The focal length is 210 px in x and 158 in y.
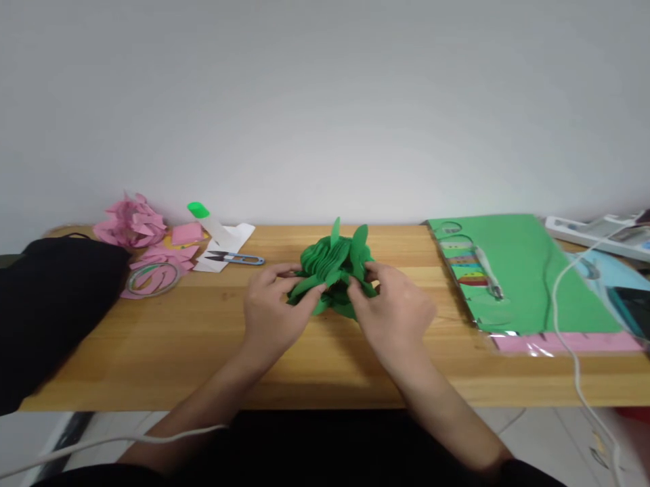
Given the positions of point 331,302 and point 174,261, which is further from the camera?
point 174,261

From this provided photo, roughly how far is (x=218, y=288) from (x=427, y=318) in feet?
1.082

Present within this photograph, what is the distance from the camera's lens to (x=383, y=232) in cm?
47.1

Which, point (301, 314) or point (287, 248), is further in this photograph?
point (287, 248)

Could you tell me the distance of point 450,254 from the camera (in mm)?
406

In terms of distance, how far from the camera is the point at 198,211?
1.102 feet

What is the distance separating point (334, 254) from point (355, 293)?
0.198ft

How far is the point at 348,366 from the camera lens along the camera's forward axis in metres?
0.291

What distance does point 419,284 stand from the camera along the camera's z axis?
382 mm

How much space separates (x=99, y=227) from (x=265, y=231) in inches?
10.94

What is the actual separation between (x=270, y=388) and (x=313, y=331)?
10.8 centimetres

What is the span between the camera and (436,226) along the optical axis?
1.502 feet

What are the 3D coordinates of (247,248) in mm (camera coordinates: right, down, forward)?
(-153, 14, 425)

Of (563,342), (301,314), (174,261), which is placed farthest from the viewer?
(174,261)

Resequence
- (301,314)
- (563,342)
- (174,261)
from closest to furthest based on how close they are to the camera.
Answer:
(301,314) < (563,342) < (174,261)

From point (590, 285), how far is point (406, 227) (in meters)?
0.321

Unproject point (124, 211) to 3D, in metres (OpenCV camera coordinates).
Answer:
(-0.345, -0.074, 0.370)

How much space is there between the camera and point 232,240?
0.413m

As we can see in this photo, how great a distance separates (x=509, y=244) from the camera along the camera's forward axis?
0.404m

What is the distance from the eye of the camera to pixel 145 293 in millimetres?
362

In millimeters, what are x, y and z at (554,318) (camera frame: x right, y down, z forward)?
(334, 145, 311)

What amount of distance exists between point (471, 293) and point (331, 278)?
24.9 centimetres

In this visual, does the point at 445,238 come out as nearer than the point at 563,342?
No
